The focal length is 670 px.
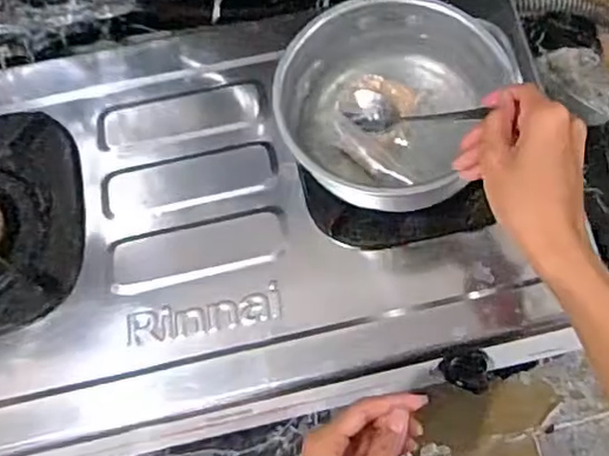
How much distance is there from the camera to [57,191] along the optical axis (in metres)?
0.683

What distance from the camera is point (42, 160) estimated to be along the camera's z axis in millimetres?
690

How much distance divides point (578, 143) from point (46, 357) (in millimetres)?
475

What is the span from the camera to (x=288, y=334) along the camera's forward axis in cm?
59.7

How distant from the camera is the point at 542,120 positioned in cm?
40.8

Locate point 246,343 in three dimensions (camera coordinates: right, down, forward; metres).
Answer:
(-0.044, 0.099, 0.598)

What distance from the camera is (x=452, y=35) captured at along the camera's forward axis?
58.1 centimetres

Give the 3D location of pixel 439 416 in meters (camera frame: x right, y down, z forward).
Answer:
(0.137, 0.186, 0.648)

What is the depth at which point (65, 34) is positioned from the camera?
0.732m

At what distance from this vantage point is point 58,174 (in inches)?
27.06

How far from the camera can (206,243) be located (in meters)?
0.689

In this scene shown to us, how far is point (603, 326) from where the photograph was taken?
1.253ft

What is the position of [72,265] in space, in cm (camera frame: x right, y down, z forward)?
(-20.0, 3.4, 65.5)
